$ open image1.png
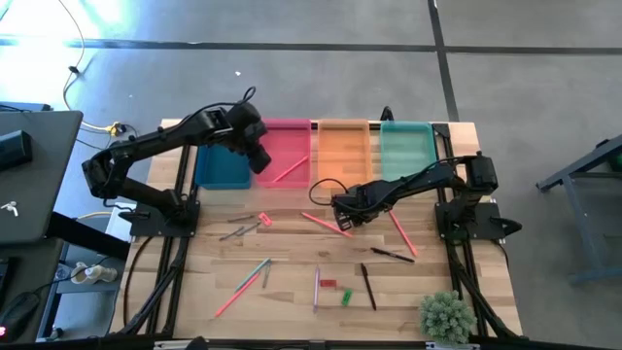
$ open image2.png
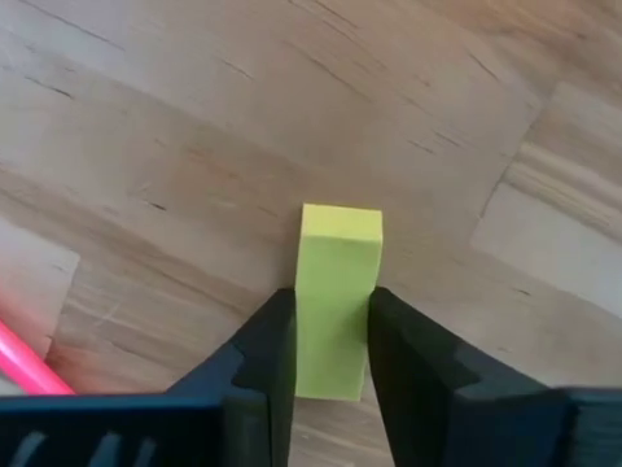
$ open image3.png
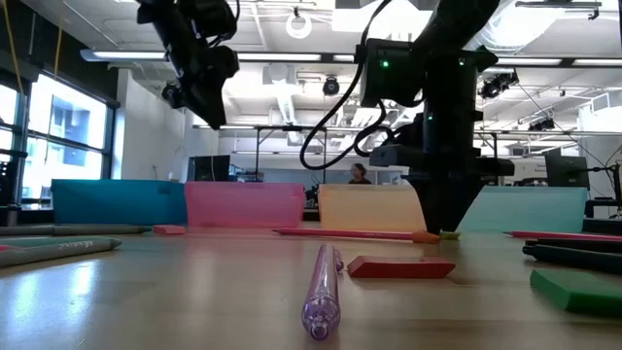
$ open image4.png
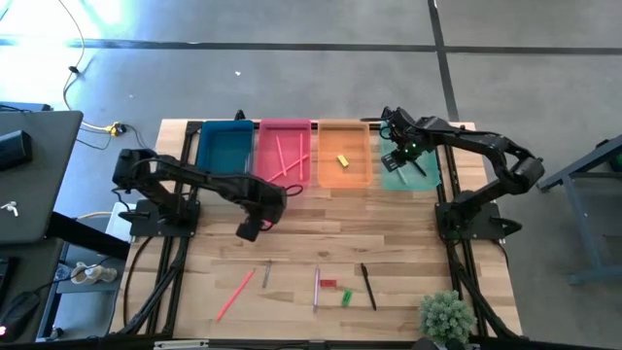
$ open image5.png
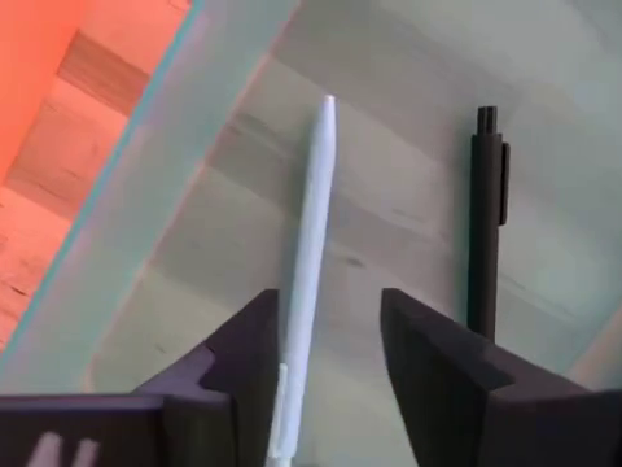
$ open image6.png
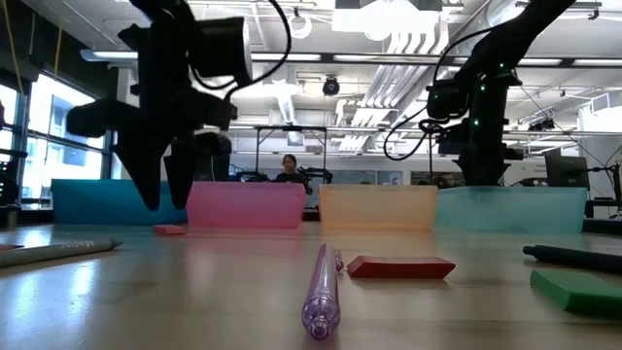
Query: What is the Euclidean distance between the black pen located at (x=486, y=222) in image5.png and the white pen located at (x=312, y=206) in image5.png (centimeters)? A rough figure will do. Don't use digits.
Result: Six centimetres.
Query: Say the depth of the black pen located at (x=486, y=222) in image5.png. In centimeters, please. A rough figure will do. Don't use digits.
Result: Fifteen centimetres.
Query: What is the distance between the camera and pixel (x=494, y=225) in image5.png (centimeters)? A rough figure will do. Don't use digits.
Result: Fifteen centimetres.
